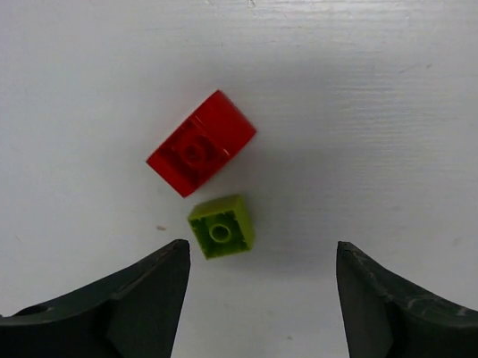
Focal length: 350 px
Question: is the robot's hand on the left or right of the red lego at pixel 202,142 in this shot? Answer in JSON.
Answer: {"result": "right"}

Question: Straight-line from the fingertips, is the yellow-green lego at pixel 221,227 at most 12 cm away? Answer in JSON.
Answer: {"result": true}

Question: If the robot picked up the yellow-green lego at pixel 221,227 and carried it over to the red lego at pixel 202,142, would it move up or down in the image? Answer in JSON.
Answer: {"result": "up"}

